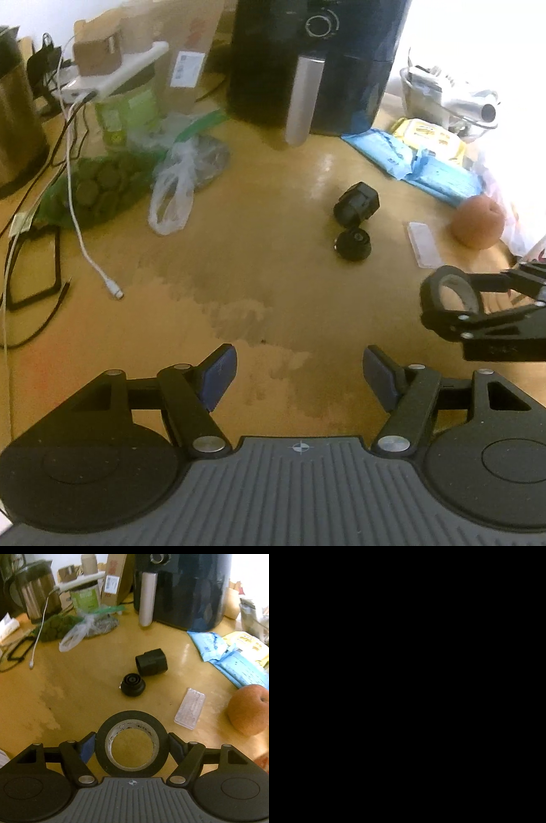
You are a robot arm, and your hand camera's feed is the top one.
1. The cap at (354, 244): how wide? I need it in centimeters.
4.2 cm
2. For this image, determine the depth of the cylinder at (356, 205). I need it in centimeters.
34.7 cm
